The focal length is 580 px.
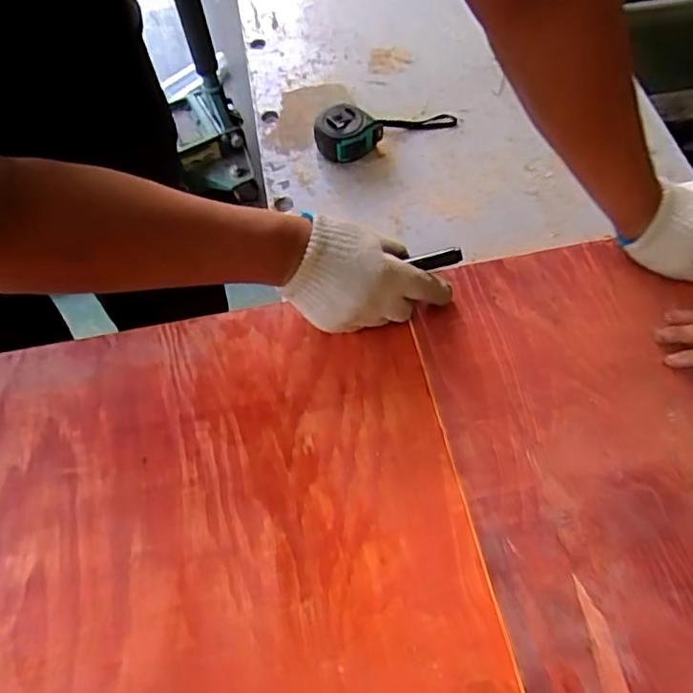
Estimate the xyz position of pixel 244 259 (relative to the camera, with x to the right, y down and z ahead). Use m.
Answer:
(-0.081, -0.069, 0.463)

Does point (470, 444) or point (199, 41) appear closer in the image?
point (470, 444)

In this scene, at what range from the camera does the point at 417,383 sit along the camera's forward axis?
0.54m

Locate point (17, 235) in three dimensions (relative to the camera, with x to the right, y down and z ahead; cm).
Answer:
(-20.2, -6.8, 35.9)

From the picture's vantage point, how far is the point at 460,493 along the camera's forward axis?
1.595 ft

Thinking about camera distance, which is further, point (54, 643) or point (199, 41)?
point (199, 41)

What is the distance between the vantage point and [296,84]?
0.77 meters

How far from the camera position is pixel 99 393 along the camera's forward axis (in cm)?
52.9

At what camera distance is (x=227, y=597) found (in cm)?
44.8

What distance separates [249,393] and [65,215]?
216 mm

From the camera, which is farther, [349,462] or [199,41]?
[199,41]

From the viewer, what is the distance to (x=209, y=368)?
541mm

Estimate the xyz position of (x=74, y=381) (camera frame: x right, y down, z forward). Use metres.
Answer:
(-0.249, 0.032, 0.536)

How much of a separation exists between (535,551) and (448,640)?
0.10 metres

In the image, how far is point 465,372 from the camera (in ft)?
1.75

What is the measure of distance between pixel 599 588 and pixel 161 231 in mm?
425

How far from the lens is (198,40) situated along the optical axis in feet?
3.78

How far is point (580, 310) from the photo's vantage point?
1.844ft

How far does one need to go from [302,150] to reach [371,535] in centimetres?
46.7

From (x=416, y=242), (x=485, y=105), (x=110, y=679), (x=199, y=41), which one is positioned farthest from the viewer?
(x=199, y=41)

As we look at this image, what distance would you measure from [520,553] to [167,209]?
0.38 meters

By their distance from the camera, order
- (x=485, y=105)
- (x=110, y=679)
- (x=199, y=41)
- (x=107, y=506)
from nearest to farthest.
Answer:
(x=110, y=679)
(x=107, y=506)
(x=485, y=105)
(x=199, y=41)

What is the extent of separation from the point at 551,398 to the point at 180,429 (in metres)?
0.33
